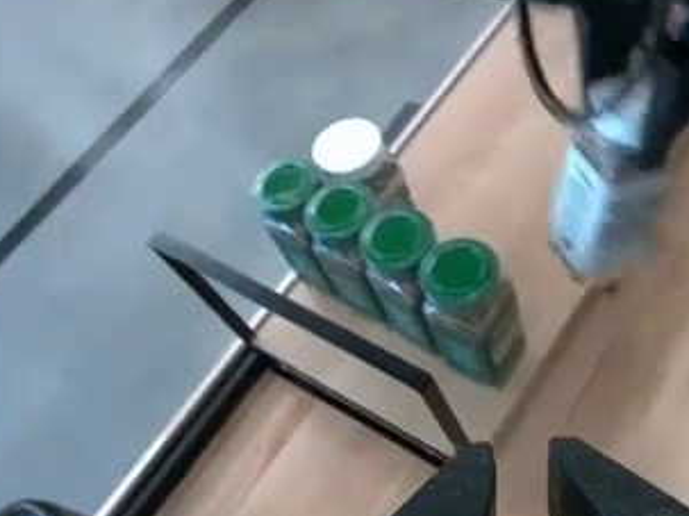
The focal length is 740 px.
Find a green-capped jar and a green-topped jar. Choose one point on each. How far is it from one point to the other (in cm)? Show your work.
Green-capped jar: at (471, 308), depth ≈ 40.1 cm
Green-topped jar: at (339, 207), depth ≈ 44.7 cm
Offset across the image ≈ 10.0 cm
Depth offset = 44.7 − 40.1 = 4.6 cm
Total distance = √(offset across the image² + depth offset²) = √(10.0² + 4.6²) = 11.0 cm
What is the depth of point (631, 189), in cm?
36.3
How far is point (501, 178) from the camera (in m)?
0.568
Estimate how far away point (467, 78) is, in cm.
62.6
